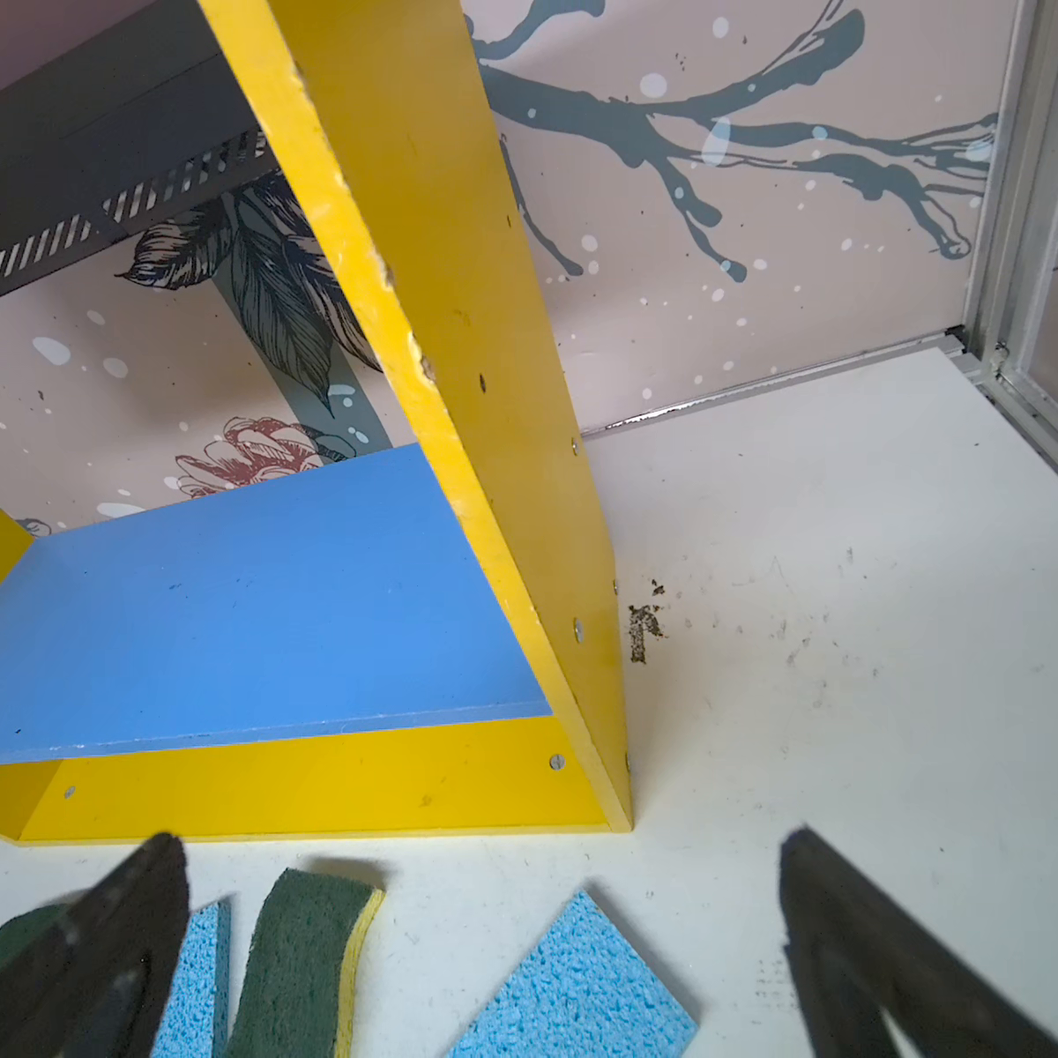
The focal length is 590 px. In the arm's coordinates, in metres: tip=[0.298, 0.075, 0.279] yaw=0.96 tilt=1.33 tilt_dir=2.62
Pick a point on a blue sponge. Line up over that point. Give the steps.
Blue sponge: pixel (584, 1001)
Spot straight below the gripper: below the picture
Error right in the picture ≈ -0.036 m
Error up in the picture ≈ 0.037 m
Picture right, in the arm's axes = (cos(yaw), sin(yaw)) = (cos(0.96), sin(0.96)) = (0.574, 0.819)
Picture up, in the arm's axes = (-sin(yaw), cos(yaw)) = (-0.819, 0.574)
Move = error right × picture right + error up × picture up = -0.036 × (0.574, 0.819) + 0.037 × (-0.819, 0.574) = (-0.051, -0.008) m
Goal = tip + move = (0.298, 0.075) + (-0.051, -0.008) = (0.247, 0.067) m
Distance to move = √((-0.051)² + (-0.008)²) = 0.052 m
Lined up to begin with (within 0.02 m)? 0.052 ≥ 0.02, so no
